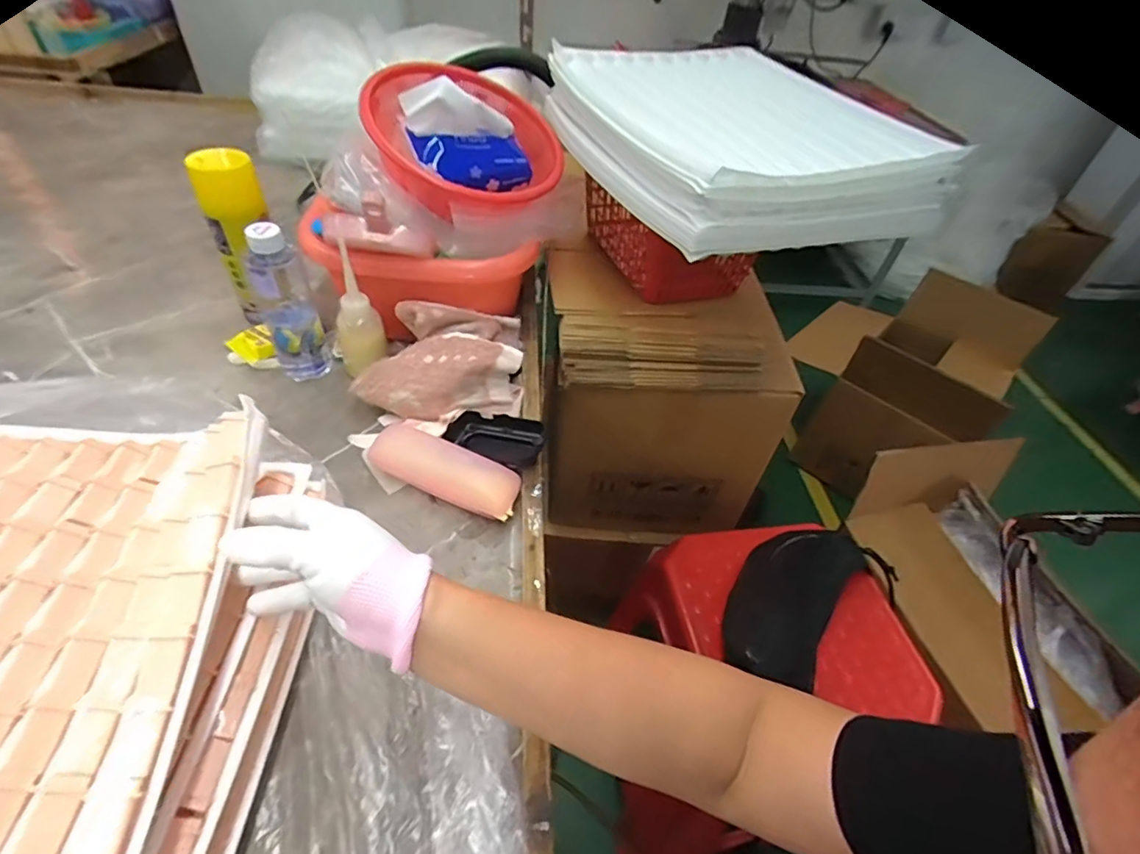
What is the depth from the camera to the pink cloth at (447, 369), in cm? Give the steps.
Edge pixels: (350, 388), (519, 388)
True span across the line of sight ≈ 19.6 cm
Span in the image = 519 - 350 = 169 px
Focal length ≈ 530 px
Depth = focal length · true span / span in the image = 530 · 19.6 / 169 = 61.5 cm
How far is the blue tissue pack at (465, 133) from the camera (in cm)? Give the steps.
Edge pixels: (398, 95), (529, 183)
True span across the line of sight ≈ 18.3 cm
Span in the image = √((529 - 398)² + (183 - 95)²) = 158 px
Depth = focal length · true span / span in the image = 530 · 18.3 / 158 = 61.4 cm
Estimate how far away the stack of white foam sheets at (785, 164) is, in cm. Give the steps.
Edge pixels: (556, 133), (973, 149)
True span across the line of sight ≈ 46.8 cm
Span in the image = √((973 - 556)² + (149 - 133)²) = 417 px
Depth = focal length · true span / span in the image = 530 · 46.8 / 417 = 59.5 cm
